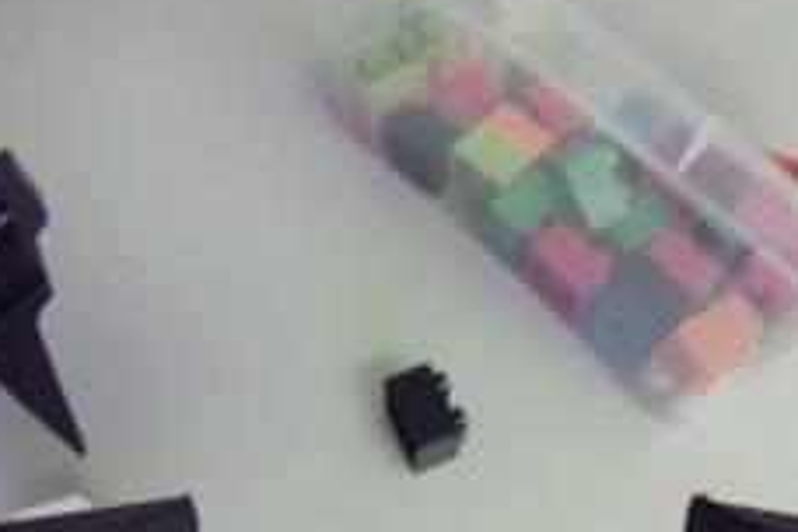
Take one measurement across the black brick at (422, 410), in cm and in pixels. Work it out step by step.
Physical size ≈ 3.7 cm
Opposite edges: (403, 372), (446, 459)
Apparent size = √((446 - 403)² + (459 - 372)²) = 97 px
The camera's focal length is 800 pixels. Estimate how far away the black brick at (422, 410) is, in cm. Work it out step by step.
Distance = focal length · physical size / apparent size = 800 · 3.7 / 97 = 30.5 cm
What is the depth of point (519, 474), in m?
0.32
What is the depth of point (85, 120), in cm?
39.6
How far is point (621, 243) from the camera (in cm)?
26.4
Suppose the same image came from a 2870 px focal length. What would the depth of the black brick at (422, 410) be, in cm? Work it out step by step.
Distance = focal length · physical size / apparent size = 2870 · 3.7 / 97 = 109.5 cm
